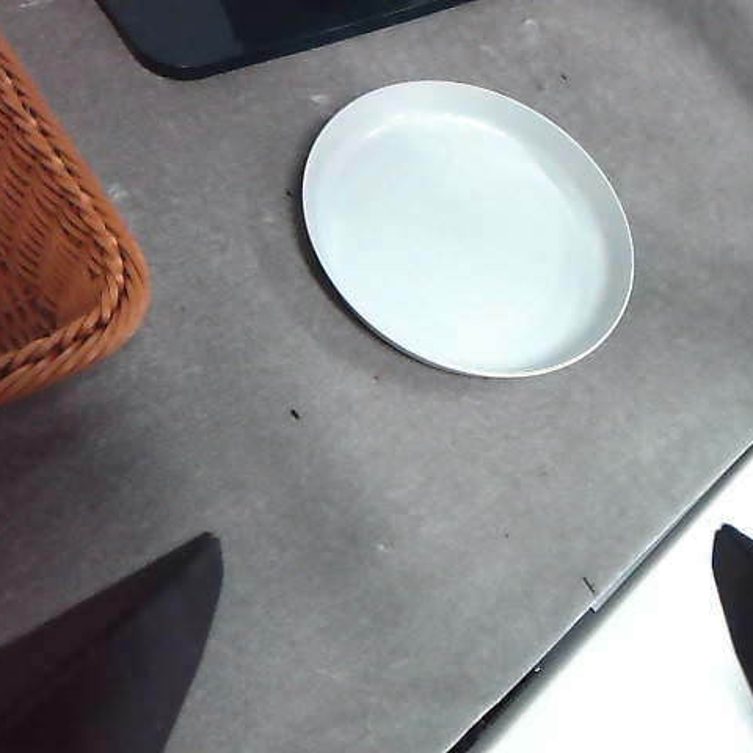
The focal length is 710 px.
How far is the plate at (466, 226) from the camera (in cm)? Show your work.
Actual span ≈ 18.8 cm
Opposite edges: (345, 106), (591, 352)
Apparent span = √((591 − 345)² + (352 − 106)²) = 348 px
Depth = focal length × actual span ÷ apparent span = 710 × 18.8 ÷ 348 = 38.4 cm
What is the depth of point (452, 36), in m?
0.460
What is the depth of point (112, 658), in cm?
9.1
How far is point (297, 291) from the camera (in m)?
0.351
